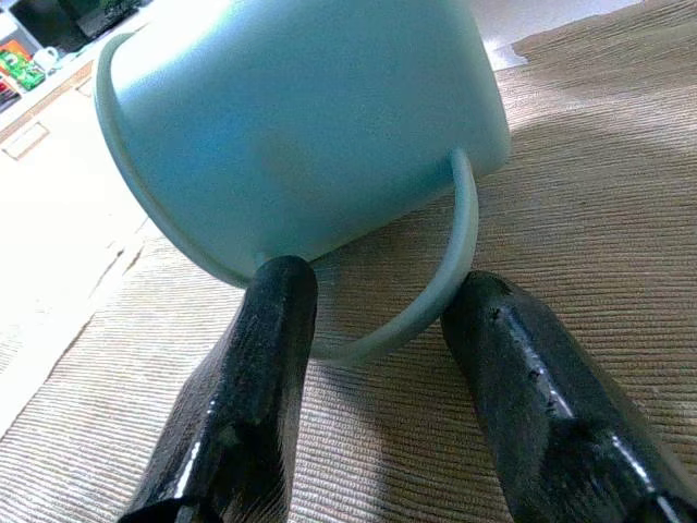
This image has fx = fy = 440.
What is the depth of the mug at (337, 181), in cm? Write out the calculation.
Real size ≈ 7.5 cm
Edge pixels: (126, 181), (473, 181)
Apparent size = 473 − 126 = 347 px
Distance = focal length × real size ÷ apparent size = 440 × 7.5 ÷ 347 = 9.5 cm
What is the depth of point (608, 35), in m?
0.154
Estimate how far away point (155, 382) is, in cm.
14.0
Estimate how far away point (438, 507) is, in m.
0.079
